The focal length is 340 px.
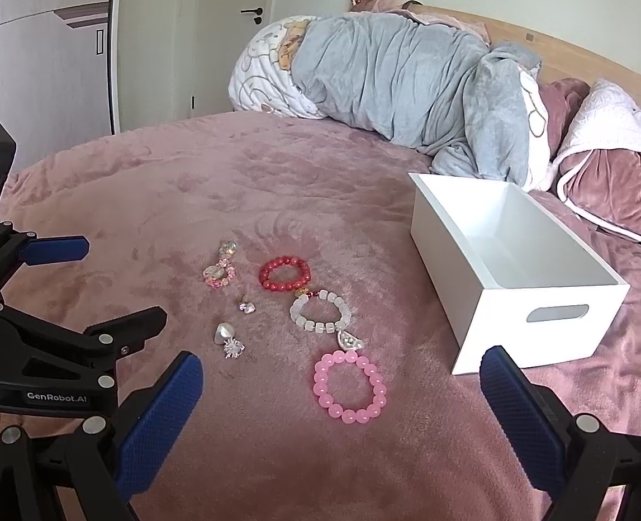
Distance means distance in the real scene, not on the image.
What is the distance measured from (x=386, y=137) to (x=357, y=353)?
0.861m

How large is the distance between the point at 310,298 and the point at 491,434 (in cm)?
23.9

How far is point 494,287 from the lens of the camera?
0.246 metres

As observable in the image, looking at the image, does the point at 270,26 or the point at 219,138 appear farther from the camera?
the point at 270,26

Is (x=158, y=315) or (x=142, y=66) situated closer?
(x=158, y=315)

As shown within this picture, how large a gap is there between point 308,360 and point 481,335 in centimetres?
15.9

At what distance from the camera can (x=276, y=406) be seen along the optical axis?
0.888 ft

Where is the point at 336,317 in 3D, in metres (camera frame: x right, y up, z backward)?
(0.017, -0.061, -0.365)

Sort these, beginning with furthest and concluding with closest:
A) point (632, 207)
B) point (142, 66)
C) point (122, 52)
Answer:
point (142, 66) > point (122, 52) > point (632, 207)

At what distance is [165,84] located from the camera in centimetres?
225.3

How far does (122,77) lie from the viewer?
6.231 ft

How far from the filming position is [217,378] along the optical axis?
28.7 cm

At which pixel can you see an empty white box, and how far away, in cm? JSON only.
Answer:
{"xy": [511, 272], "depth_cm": 44.7}

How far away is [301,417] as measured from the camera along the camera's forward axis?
0.865 ft

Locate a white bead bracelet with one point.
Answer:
[319, 312]

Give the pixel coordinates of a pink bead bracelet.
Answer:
(350, 387)

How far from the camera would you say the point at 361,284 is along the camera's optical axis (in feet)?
1.335

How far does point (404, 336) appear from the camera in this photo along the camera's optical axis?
0.352 metres

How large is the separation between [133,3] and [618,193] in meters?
2.833

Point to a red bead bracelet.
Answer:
[285, 273]

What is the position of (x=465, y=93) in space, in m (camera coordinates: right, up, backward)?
(0.363, 0.424, -0.744)
